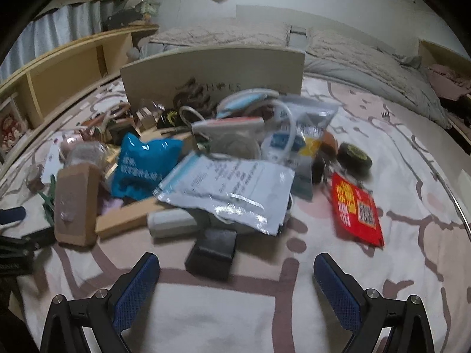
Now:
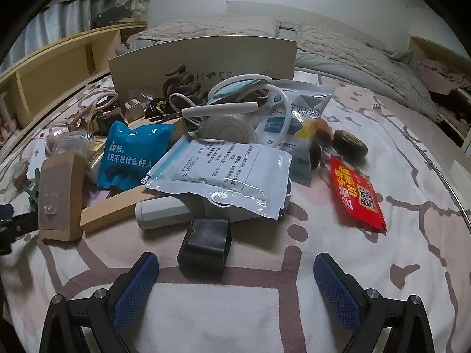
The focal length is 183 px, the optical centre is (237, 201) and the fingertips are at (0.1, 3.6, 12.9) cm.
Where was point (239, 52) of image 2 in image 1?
[248, 64]
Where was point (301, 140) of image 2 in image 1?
[303, 158]
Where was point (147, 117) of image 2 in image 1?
[159, 129]
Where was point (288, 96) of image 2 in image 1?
[293, 113]
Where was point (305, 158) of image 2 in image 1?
[307, 175]
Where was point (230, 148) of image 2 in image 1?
[236, 164]
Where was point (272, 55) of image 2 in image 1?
[279, 68]
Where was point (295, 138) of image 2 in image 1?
[299, 156]
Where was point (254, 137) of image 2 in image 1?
[259, 153]
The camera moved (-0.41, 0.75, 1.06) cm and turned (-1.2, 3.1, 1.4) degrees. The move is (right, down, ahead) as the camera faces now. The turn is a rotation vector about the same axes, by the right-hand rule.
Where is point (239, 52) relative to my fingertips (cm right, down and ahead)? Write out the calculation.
In image 1: (248, 64)
Lens distortion: too large to triangulate
Depth ≈ 19.1 cm
Right of the camera ≈ 0.3 cm
Down from the camera ≈ -20.5 cm
Offset = (right, down, depth) − fingertips = (0.3, -20.5, 19.1) − (0.1, 3.6, 12.9) = (0.2, -24.1, 6.2) cm
Is that point where the fingertips would close? no
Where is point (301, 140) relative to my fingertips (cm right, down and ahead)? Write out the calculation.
In image 1: (303, 158)
Lens distortion: too large to triangulate
Depth ≈ 13.5 cm
Right of the camera ≈ 5.1 cm
Down from the camera ≈ -4.9 cm
Offset = (right, down, depth) − fingertips = (5.1, -4.9, 13.5) − (0.1, 3.6, 12.9) = (5.0, -8.5, 0.6) cm
Is that point where the fingertips would close? no
